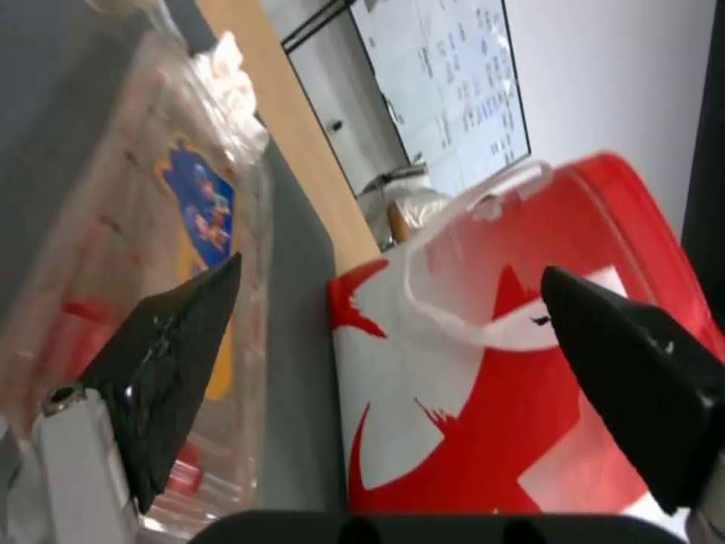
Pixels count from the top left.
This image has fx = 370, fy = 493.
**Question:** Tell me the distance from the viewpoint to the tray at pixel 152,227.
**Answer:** 0.20 m

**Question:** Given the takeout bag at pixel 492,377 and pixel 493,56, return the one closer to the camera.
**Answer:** The takeout bag at pixel 492,377

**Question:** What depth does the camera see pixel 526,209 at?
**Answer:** 0.27 m

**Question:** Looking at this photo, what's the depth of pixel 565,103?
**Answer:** 2.66 m

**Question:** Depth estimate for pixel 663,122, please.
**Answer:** 2.76 m

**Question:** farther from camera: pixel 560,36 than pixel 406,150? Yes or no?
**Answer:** No

